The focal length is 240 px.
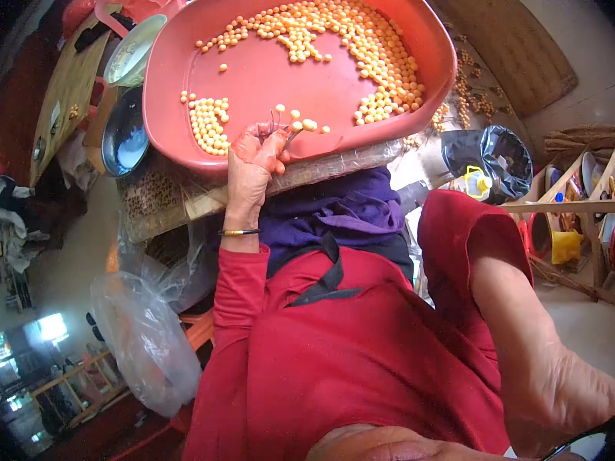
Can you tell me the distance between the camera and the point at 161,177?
39.7cm

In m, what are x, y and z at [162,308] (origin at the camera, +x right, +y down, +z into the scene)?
(-0.423, 0.225, 0.569)

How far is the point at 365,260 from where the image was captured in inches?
14.91

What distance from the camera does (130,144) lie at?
39.3 cm

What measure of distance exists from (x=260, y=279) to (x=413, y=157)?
2.400 feet

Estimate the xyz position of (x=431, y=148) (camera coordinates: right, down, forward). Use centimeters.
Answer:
(47.5, -31.4, 77.6)

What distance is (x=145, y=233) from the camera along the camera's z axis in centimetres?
42.4

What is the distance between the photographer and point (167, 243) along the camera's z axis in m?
0.703

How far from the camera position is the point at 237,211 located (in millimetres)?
279

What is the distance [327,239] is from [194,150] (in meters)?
0.274

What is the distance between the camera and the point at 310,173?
363 millimetres

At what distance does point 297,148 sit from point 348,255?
190 millimetres

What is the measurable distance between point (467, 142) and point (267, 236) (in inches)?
26.23

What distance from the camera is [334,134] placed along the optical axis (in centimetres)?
34.0

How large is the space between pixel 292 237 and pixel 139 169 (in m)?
0.367

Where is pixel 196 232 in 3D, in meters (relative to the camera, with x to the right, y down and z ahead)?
(-0.314, 0.005, 0.616)

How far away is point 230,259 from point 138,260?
2.071ft

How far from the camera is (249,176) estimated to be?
0.887ft

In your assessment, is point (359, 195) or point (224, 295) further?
point (359, 195)
